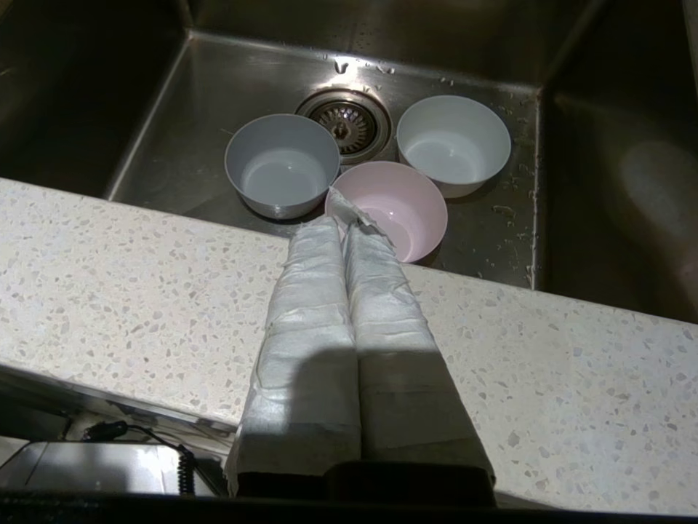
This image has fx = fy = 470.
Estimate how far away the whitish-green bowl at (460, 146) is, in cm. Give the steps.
Actual span ≈ 12.1 cm
Opposite edges: (413, 103), (493, 176)
Span in the image = √((493 - 413)² + (176 - 103)²) = 108 px
Distance = focal length × actual span / span in the image = 470 × 12.1 / 108 = 52.7 cm
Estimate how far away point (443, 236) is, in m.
0.459
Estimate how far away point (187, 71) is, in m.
0.591
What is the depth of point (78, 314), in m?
0.217
